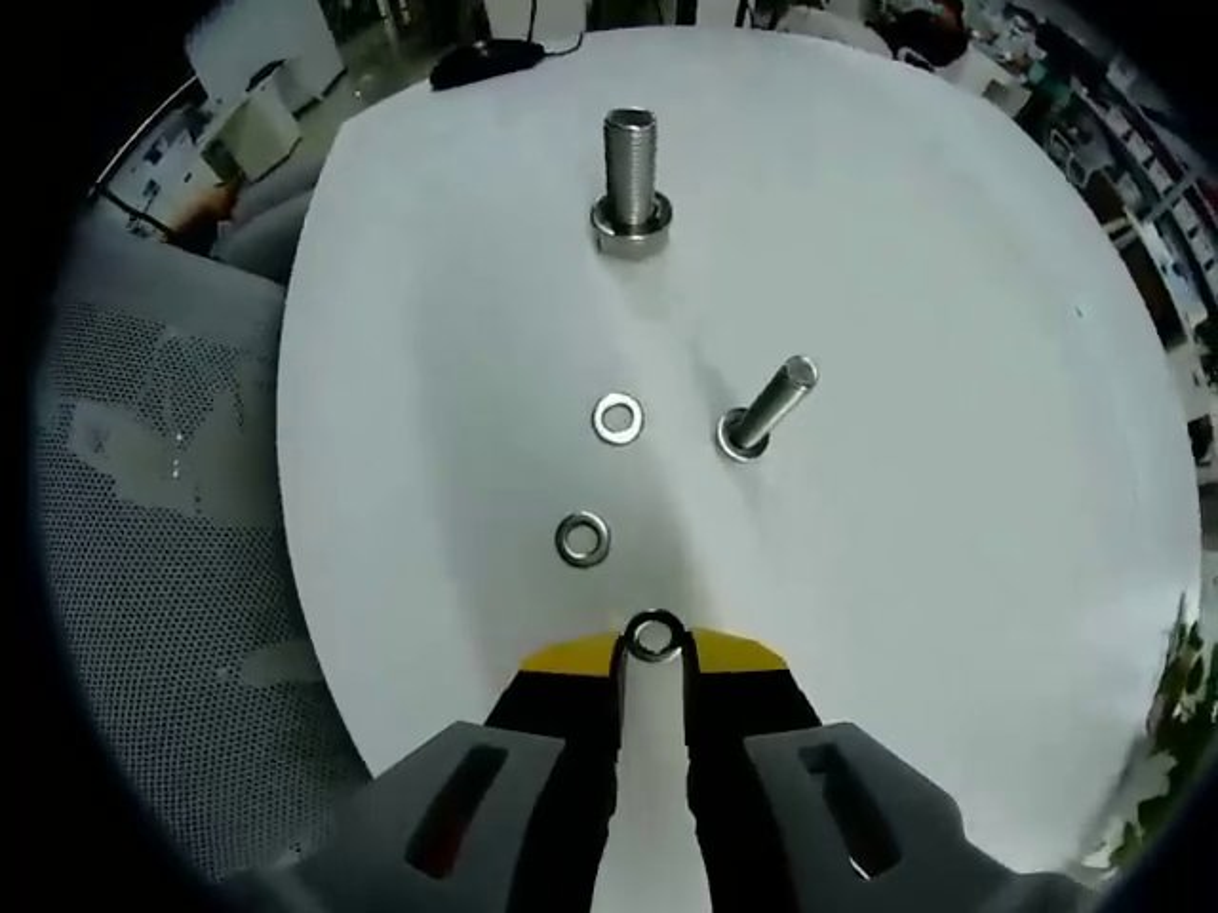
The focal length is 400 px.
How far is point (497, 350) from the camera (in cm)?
15.2
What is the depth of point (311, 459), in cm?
14.1
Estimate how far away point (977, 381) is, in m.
0.153
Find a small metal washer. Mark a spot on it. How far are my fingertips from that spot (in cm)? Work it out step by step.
Where the fingertips would meet: at (672, 618), depth ≈ 12.8 cm
Small metal washer: at (611, 400), depth ≈ 14.7 cm
Ahead = object depth - fingertip depth = 14.7 - 12.8 = 1.9 cm
Right of the fingertips ≈ -2.1 cm
Down from the fingertips ≈ -7.5 cm
Straight-line distance = √(ahead² + right² + down²) = √(1.9² + (-2.1)² + (-7.5)²) = 8.0 cm
